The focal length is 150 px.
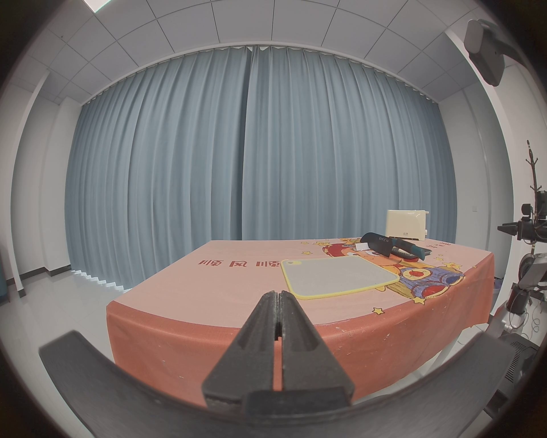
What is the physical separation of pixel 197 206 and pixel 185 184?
0.229 metres

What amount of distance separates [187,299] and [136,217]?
1539 millimetres

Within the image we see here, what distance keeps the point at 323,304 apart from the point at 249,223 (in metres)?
1.018

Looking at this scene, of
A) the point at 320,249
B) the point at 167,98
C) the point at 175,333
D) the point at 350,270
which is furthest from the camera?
the point at 167,98

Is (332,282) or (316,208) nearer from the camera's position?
(332,282)

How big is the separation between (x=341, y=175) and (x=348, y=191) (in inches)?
6.42

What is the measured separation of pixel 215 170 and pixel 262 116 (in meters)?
0.637

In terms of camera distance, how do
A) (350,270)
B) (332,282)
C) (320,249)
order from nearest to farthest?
1. (332,282)
2. (350,270)
3. (320,249)

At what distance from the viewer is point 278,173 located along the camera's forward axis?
1.213 m

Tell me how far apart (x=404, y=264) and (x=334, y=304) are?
0.304 m

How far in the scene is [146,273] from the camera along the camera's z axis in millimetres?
1210

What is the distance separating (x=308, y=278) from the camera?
11.88 inches

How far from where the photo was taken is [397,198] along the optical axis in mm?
1260

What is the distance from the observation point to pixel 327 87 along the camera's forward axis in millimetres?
1143

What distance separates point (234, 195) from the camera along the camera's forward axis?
1.168 metres

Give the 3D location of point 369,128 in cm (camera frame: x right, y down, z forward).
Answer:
(99.7, -92.1, 119.3)

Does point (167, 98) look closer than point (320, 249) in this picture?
No

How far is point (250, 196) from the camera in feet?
3.854

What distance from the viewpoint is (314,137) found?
46.20 inches

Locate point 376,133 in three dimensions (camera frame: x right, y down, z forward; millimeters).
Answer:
(1076, -878, 1198)

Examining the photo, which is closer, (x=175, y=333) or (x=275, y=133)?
(x=175, y=333)

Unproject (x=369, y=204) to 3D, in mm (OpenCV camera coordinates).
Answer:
(934, -141, 1259)

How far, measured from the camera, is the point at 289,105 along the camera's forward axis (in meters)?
1.151
